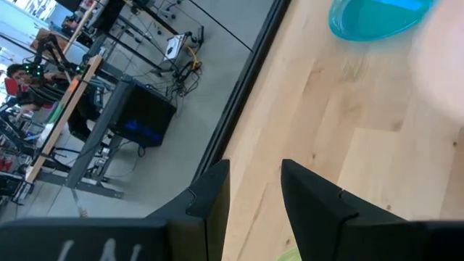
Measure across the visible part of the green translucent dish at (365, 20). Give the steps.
True size ≈ 12.5 cm
Edges: (329, 20), (420, 20)
Size in the image = 420 - 329 = 91 px
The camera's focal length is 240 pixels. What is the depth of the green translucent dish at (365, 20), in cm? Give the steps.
Distance from the camera = focal length · true size / size in the image = 240 · 12.5 / 91 = 33.0 cm
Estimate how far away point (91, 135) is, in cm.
215.1
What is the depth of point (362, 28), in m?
0.34
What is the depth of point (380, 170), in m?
0.25
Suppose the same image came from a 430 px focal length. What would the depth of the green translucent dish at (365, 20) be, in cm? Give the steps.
Distance from the camera = focal length · true size / size in the image = 430 · 12.5 / 91 = 59.1 cm
